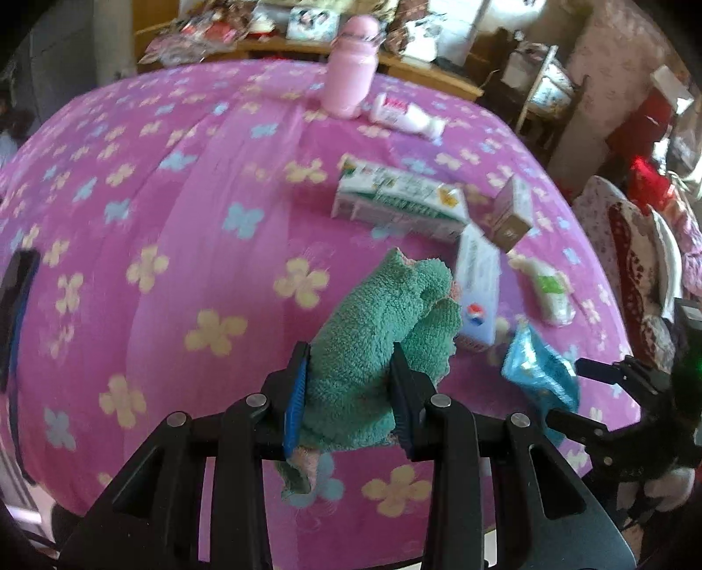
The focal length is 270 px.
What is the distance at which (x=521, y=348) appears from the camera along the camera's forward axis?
0.176m

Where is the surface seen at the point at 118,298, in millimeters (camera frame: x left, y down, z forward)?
(177, 9, 153)

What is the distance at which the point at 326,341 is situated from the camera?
0.110 metres

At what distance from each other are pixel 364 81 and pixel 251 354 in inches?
14.73

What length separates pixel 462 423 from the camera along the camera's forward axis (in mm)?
64

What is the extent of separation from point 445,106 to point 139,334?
708 millimetres

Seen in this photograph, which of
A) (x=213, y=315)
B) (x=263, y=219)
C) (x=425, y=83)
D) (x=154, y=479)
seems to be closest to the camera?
(x=154, y=479)

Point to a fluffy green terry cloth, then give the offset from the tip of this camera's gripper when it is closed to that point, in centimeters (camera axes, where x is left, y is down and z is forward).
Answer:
(377,325), offset (-1.3, -1.8, -1.7)

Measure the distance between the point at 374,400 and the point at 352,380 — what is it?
0.042ft

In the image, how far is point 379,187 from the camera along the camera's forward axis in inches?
8.38

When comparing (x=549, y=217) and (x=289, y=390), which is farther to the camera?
(x=549, y=217)

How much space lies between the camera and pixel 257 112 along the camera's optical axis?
1.055 ft

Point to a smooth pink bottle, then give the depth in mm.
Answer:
[351,66], 275 mm

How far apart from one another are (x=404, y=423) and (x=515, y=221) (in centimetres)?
24.8

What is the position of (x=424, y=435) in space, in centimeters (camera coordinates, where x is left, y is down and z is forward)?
(-2.2, 4.2, 6.6)

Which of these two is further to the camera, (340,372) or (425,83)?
(425,83)

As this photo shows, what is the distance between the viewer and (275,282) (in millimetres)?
191

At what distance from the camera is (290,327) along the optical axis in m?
0.177

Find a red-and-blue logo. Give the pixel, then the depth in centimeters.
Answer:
(476,315), 19.0 centimeters

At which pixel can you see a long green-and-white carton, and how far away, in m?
(399,202), 0.213 m

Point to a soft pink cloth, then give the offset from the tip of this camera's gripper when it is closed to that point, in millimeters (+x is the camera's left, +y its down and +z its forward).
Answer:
(132, 211), offset (211, -109, 65)

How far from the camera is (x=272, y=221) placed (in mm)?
220
